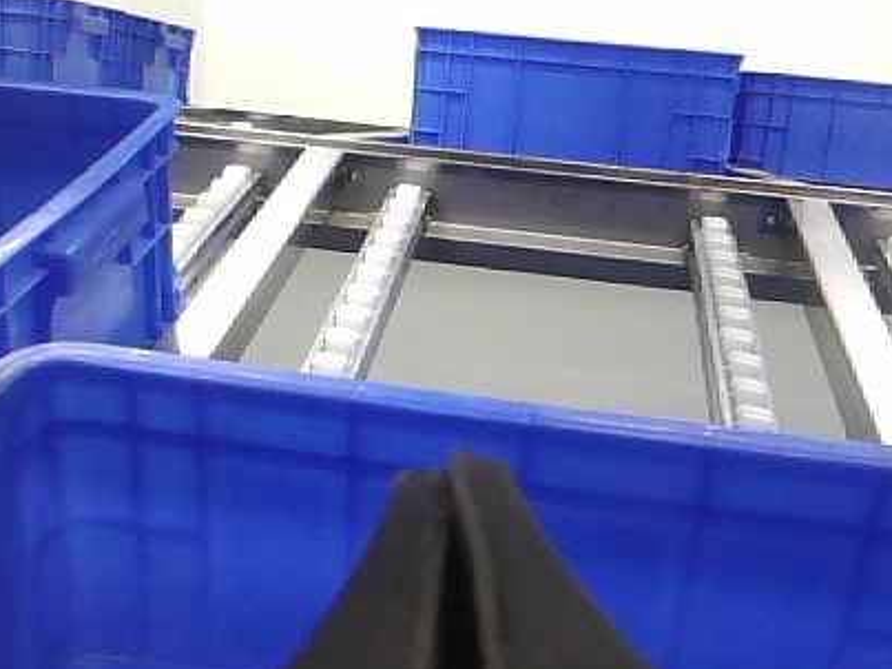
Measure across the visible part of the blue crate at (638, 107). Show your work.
True span ≈ 38.1 cm
Opposite edges: (416, 87), (731, 114)
Apparent span = sqrt((731 - 416)^2 + (114 - 87)^2) = 316 px
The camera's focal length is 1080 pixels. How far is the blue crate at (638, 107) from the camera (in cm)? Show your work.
Depth = focal length * true span / apparent span = 1080 * 38.1 / 316 = 130.2 cm
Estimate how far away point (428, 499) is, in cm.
10.4
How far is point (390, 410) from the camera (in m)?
0.417
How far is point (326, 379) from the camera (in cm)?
42.7
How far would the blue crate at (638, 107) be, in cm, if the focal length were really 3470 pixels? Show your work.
Depth = focal length * true span / apparent span = 3470 * 38.1 / 316 = 418.4 cm
